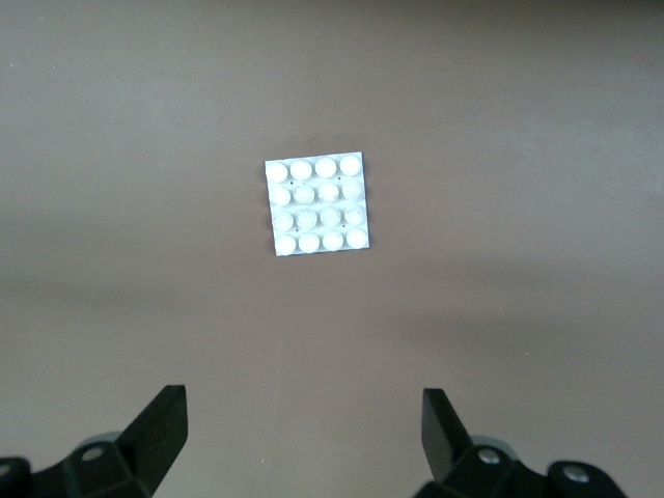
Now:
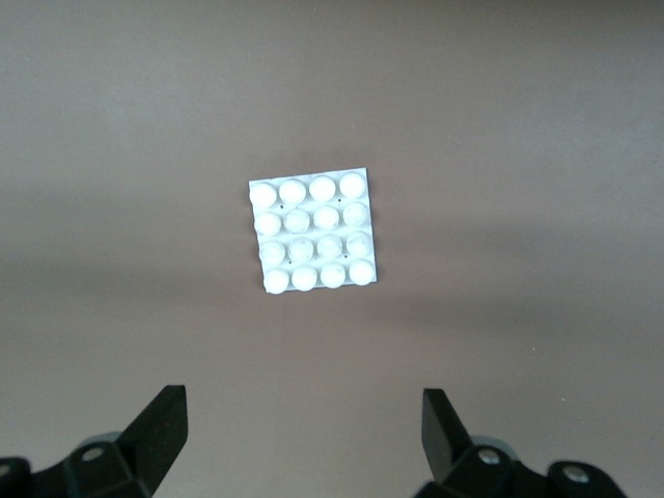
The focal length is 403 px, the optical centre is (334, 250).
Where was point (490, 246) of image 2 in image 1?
[463, 219]
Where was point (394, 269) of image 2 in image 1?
[384, 237]
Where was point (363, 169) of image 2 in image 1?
[359, 153]
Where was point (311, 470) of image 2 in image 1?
[311, 416]
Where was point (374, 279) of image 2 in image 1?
[366, 245]
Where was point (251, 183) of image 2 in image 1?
[267, 162]
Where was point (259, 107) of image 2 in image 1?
[275, 100]
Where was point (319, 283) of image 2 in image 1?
[321, 247]
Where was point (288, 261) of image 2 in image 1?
[296, 229]
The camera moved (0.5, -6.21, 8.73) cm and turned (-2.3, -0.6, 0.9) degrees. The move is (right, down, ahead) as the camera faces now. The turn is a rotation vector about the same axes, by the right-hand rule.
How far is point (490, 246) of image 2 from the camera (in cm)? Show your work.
Same point in image 1: (463, 219)
Lens distortion: small
With the camera's turn undone = (463, 219) rotated by (2.3, 0.6, -0.9) degrees = (468, 200)
Disparity in y = 200 - 246 = -46 px
Pixels from centre = 200 - 250 = -50 px
Depth = (focal length * move down - pixels from centre * move ahead) / disparity = (403 * (-6.21) - (-50) * 8.73) / (-46) = (-2502.63 - (-436.5)) / (-46) = -2066.13 / (-46) = 44.9 cm
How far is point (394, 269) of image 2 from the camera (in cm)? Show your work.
Same point in image 1: (384, 237)
Lens distortion: small
With the camera's turn undone = (384, 237) rotated by (2.3, 0.6, -0.9) degrees = (388, 220)
Disparity in y = 220 - 269 = -49 px
Pixels from centre = 220 - 250 = -30 px
Depth = (focal length * move down - pixels from centre * move ahead) / disparity = (403 * (-6.21) - (-30) * 8.73) / (-49) = (-2502.63 - (-261.9)) / (-49) = -2240.73 / (-49) = 45.7 cm
